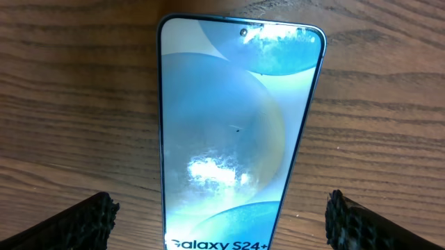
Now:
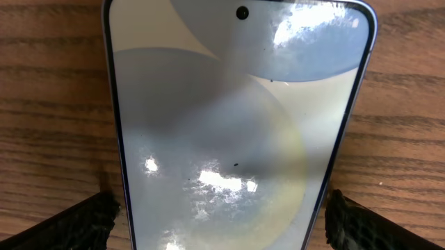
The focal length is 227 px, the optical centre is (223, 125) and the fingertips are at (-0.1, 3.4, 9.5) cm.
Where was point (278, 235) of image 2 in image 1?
[266, 183]
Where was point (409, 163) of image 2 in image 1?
[356, 133]
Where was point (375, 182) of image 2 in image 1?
[334, 146]
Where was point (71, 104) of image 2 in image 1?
[125, 90]
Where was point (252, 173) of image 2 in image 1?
[248, 137]
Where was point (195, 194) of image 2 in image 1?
[209, 153]
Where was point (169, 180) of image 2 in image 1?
[191, 143]
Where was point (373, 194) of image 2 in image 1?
[333, 155]
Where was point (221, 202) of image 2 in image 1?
[226, 158]
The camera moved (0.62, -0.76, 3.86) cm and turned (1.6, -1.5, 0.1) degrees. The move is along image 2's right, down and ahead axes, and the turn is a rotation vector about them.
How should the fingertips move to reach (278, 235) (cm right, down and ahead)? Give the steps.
In image 1: (266, 183)
Lens distortion: small
Corrected for the turn = (266, 183) rotated by (-1.6, 1.5, -0.1) degrees = (273, 190)
Parallax in y = 190 - 235 = -45 px
Pixels from centre = 190 - 125 = 65 px
Depth = (focal length · move down - pixels from centre · move ahead) / parallax = (227 · (-0.76) - 65 · 3.86) / (-45) = (-172.52 - 250.9) / (-45) = -423.42 / (-45) = 9.4 cm
Right of the camera = (x - centre x) · depth / focal length = (278 - 223) · 9.4 / 227 = 2.3 cm
Down from the camera = (y - centre y) · depth / focal length = (235 - 125) · 9.4 / 227 = 4.6 cm
From the fingertips = (right, down, depth) - fingertips = (2.3, 4.6, 9.4) - (-0.1, 3.4, 9.5) = (2.4, 1.2, -0.1) cm
Between the fingers? maybe
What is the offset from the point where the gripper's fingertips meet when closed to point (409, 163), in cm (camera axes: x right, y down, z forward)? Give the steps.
In image 1: (356, 133)
Lens distortion: small
Corrected for the turn = (356, 133) rotated by (-1.6, 1.5, -0.1) degrees = (364, 139)
Parallax in x = 364 - 409 = -45 px
Pixels from centre = 364 - 223 = 141 px
Depth = (focal length · move right - pixels from centre · move ahead) / parallax = (227 · 0.62 - 141 · 3.86) / (-45) = (140.74 - 544.26) / (-45) = -403.52 / (-45) = 9.0 cm
Right of the camera ≈ 7.5 cm
Down from the camera ≈ 1.5 cm
From the fingertips = (right, down, depth) - fingertips = (7.5, 1.5, 9.0) - (-0.1, 3.4, 9.5) = (7.6, -1.9, -0.5) cm
Between the fingers? no
